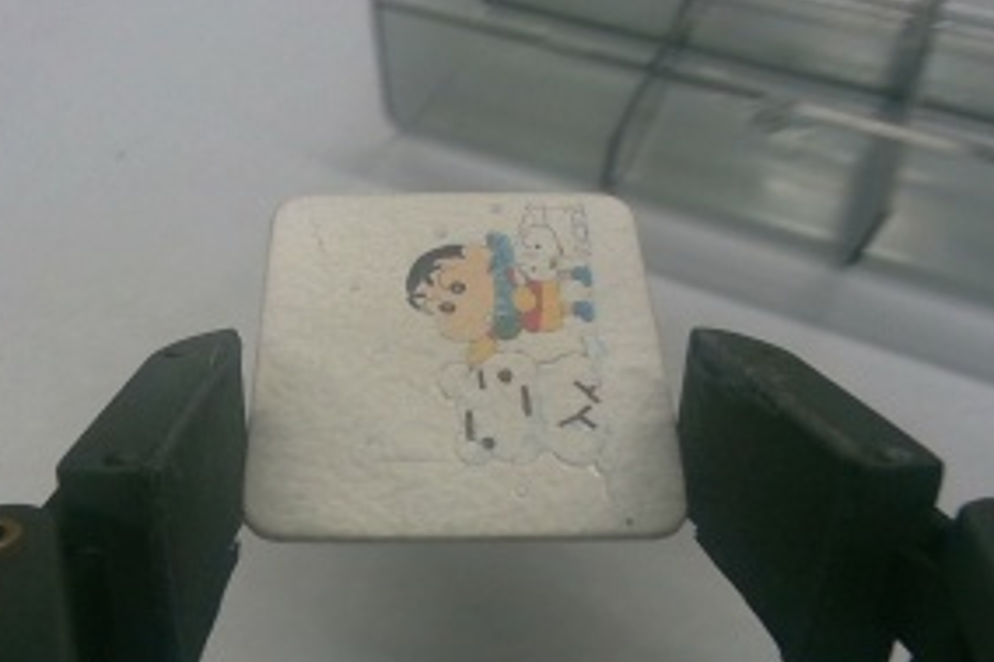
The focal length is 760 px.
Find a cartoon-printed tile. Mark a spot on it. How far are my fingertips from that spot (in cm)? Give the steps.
Where the fingertips would meet: at (468, 436), depth ≈ 11.2 cm
Cartoon-printed tile: at (467, 369), depth ≈ 9.5 cm
Forward = object depth − fingertip depth = 9.5 − 11.2 = -1.7 cm
Right of the fingertips ≈ -0.2 cm
Down from the fingertips ≈ -0.9 cm
Straight-line distance = √(forward² + right² + down²) = √((-1.7)² + (-0.2)² + (-0.9)²) = 1.9 cm
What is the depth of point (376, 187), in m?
0.205
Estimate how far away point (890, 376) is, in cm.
16.6
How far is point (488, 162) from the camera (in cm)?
20.7
